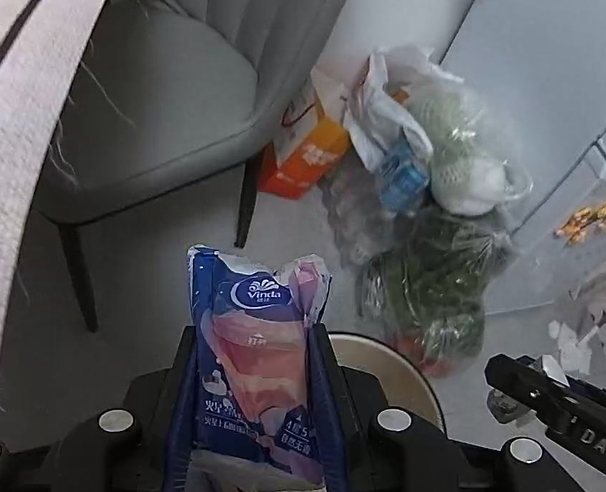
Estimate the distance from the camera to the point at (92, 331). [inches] 31.3
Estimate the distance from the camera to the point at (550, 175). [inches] 29.8
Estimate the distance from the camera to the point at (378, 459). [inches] 2.9
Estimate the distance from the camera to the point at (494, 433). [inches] 38.0
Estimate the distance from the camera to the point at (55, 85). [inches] 5.7
